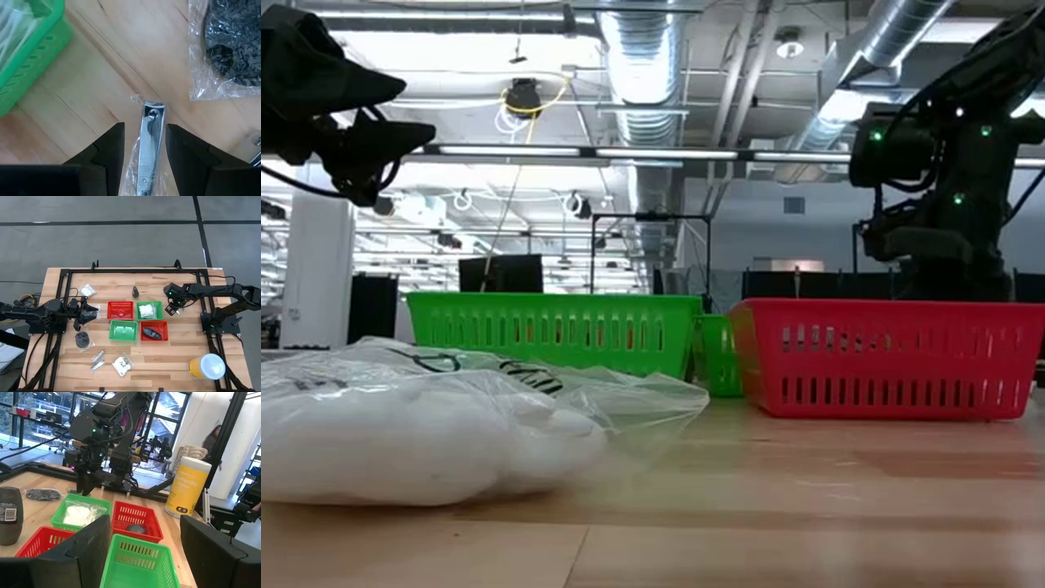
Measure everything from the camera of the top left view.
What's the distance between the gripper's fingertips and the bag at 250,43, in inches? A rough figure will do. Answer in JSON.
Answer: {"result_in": 4}
